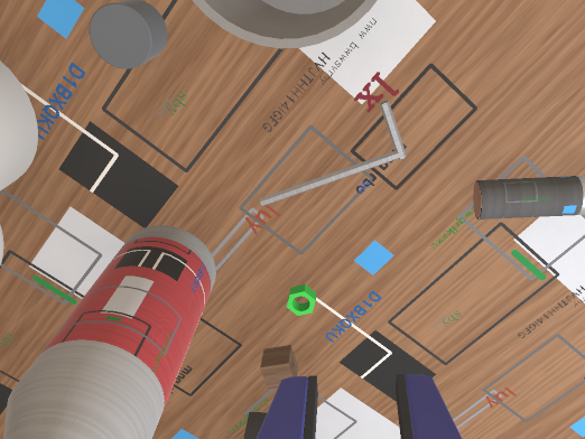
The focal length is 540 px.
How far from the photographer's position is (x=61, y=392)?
20.4cm

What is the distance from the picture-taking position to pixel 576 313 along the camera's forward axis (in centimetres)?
32.3

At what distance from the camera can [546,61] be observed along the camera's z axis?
0.864 ft

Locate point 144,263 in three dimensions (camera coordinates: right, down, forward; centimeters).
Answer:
(-7.5, 2.3, 28.2)

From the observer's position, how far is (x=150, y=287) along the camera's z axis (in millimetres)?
266

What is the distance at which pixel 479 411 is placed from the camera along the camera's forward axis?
364 millimetres

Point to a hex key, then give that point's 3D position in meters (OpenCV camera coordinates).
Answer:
(352, 169), at (0.032, -0.027, 0.292)

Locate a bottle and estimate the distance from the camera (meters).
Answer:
(94,392), 0.206 meters

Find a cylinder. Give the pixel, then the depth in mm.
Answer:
(128, 33), 253 mm

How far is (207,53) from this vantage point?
27.8 cm

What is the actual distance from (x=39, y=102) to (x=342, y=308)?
0.203 m

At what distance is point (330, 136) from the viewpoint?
0.951 feet

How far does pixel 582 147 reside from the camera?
0.280 meters

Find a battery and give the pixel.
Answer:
[545, 196]

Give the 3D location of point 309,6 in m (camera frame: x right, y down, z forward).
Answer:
(0.009, -0.100, 0.260)

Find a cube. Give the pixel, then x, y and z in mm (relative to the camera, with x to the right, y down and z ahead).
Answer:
[278,365], at (-9, 91, 337)

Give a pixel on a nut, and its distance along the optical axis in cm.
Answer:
(302, 292), 32.4 cm
